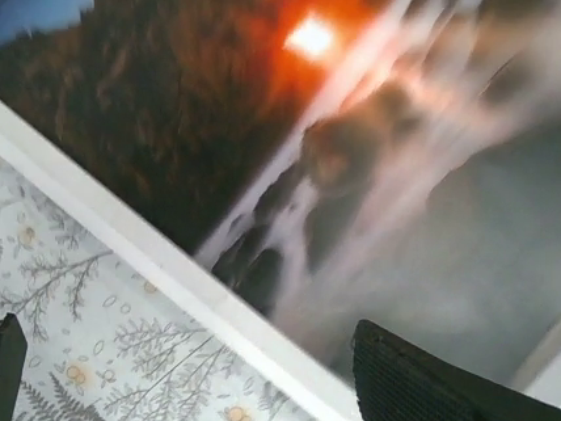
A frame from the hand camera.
**Question:** From where this photo was taken, how far away is the surface at x=526, y=369 (inches)? Number only.
**Answer:** 13.8

**Question:** How far off is the surface at x=211, y=12 from the surface at x=359, y=91 (inches)? Number only.
**Answer:** 4.0

**Question:** From where this photo was taken, how far away is the surface at x=309, y=356 (inches)? Number only.
**Answer:** 13.7

**Question:** what depth is the surface at x=211, y=12 at
Measure in inches. Number only.
**Answer:** 13.7

**Question:** How much distance separates the camera from the surface at x=366, y=190 (inches)? Number only.
**Answer:** 13.8

**Question:** How far away from the viewer does the surface at x=30, y=333 sit (inches)? Number only.
**Answer:** 13.6

